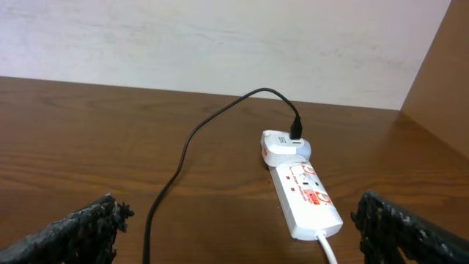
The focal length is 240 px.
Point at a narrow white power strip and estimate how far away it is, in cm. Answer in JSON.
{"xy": [315, 222], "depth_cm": 27.6}
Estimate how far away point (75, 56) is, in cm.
54.4
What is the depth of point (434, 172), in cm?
44.1
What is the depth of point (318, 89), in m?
0.636
